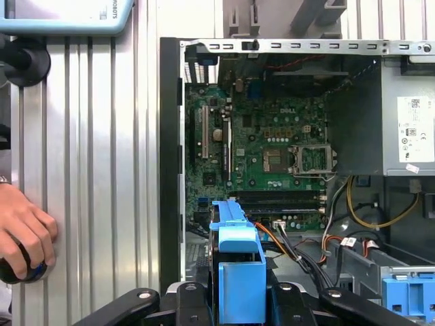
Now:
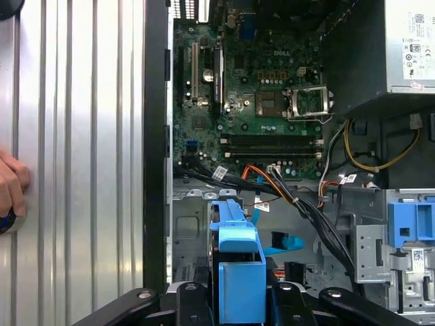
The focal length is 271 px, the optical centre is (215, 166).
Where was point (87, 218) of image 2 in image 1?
[109, 265]
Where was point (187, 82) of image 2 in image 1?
[198, 142]
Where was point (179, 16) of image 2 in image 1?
[190, 81]
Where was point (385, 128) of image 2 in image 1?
[388, 181]
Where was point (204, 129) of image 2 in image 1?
[215, 185]
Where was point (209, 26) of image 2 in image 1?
[219, 87]
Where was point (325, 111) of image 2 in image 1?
[329, 170]
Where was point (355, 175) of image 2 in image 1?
[354, 239]
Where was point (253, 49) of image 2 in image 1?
[260, 107]
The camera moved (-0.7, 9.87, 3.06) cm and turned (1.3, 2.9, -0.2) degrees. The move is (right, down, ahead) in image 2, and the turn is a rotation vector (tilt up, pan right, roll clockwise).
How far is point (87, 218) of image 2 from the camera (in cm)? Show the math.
Match in image 1: (109, 265)
Lens distortion: small
With the camera's turn undone = (109, 265) rotated by (-1.3, -2.9, 0.2) degrees = (91, 274)
Disparity in y = 274 - 218 = 56 px
Pixels from centre = 274 - 166 = 108 px
Depth = (focal length × move down - pixels from centre × move ahead) / disparity = (271 × 9.87 - 108 × 3.06) / 56 = (2674.77 - 330.48) / 56 = 2344.29 / 56 = 41.9 cm
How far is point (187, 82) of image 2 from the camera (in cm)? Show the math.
Match in image 1: (198, 142)
Lens distortion: small
With the camera's turn undone = (198, 142) rotated by (-1.3, -2.9, 0.2) degrees = (184, 148)
Disparity in y = 148 - 82 = 66 px
Pixels from centre = 148 - 166 = -18 px
Depth = (focal length × move down - pixels from centre × move ahead) / disparity = (271 × 9.87 - (-18) × 3.06) / 66 = (2674.77 - (-55.08)) / 66 = 2729.85 / 66 = 41.4 cm
